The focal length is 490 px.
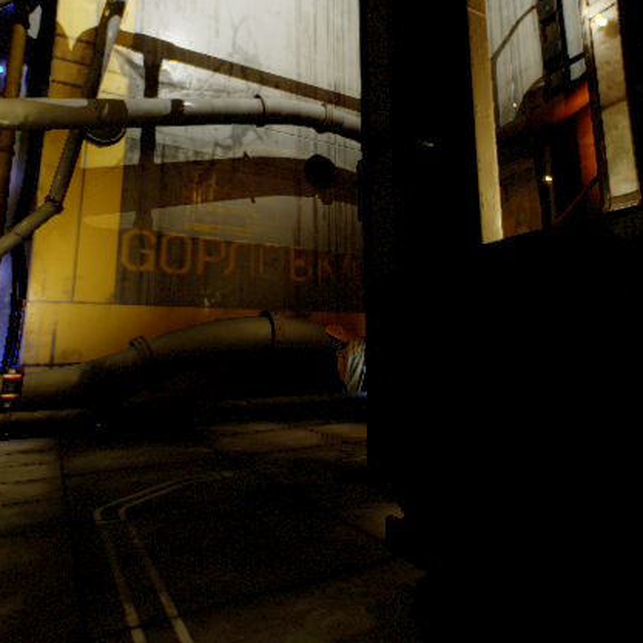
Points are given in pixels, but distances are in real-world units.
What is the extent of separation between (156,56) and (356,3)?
578cm

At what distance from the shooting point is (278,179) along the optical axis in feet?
35.3

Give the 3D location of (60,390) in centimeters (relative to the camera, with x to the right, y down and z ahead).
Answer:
(-379, 95, 757)

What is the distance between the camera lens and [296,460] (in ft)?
17.0

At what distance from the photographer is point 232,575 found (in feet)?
8.46

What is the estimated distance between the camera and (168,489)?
4181mm

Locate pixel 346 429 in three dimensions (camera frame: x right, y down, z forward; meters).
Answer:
(0.36, 1.46, 7.13)

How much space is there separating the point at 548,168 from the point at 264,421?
8.02m

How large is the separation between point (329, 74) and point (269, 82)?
5.62 ft

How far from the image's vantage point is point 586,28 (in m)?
6.73

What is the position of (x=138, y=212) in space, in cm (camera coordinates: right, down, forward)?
(-349, -213, 936)

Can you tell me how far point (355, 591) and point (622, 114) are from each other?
699 centimetres

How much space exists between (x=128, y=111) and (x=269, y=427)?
5744 mm

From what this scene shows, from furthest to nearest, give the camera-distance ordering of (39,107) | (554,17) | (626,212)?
1. (554,17)
2. (39,107)
3. (626,212)

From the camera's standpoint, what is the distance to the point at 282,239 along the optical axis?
1075cm

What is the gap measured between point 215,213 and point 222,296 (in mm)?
1725

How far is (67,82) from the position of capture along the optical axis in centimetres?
885

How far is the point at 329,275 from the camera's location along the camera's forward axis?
11249mm

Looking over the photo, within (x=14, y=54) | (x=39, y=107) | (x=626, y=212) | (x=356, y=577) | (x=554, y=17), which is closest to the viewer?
(x=626, y=212)

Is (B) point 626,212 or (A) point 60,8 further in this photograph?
(A) point 60,8

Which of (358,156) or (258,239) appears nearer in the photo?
(258,239)

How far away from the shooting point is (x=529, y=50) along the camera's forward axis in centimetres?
1072
